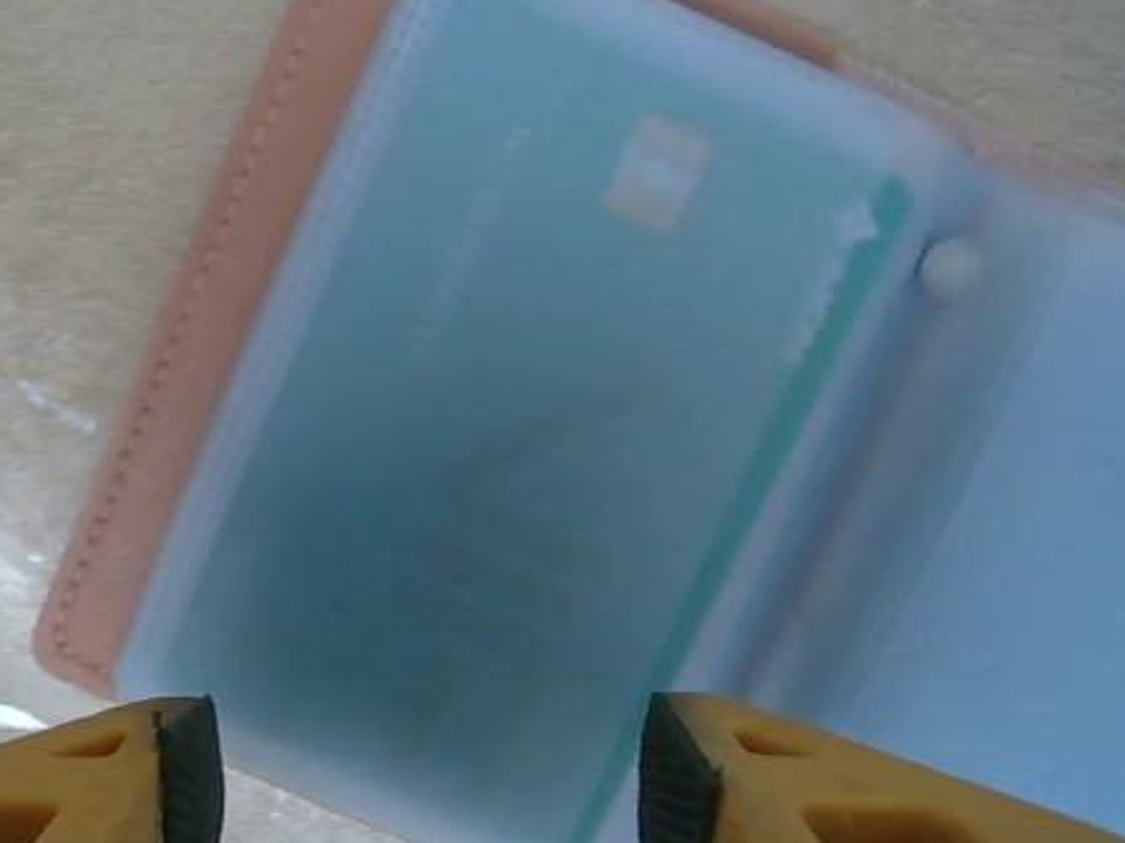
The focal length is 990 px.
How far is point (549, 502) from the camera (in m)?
0.11
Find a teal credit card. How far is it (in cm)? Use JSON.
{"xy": [562, 351], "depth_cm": 11.1}
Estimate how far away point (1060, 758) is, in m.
0.11
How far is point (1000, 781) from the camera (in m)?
0.11
